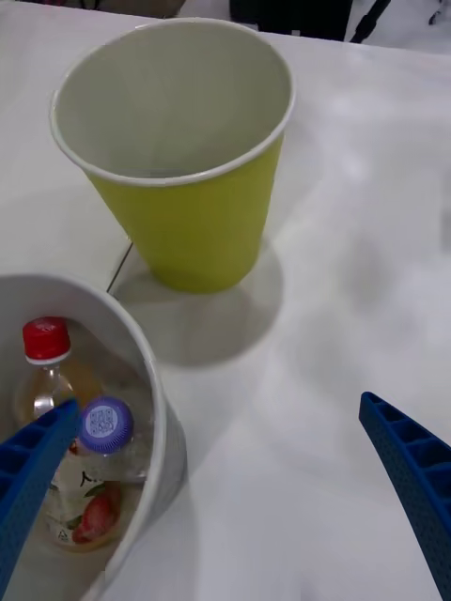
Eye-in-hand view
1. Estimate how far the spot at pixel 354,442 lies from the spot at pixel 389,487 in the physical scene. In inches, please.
About 2.1 in.
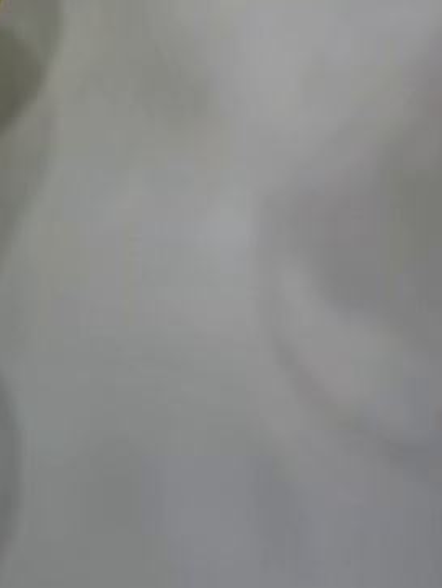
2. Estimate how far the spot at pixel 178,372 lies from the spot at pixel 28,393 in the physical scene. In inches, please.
About 3.7 in.
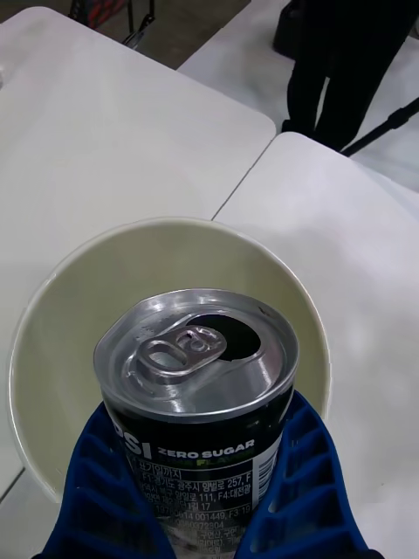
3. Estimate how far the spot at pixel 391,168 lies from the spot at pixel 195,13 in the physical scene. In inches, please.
About 57.1 in.
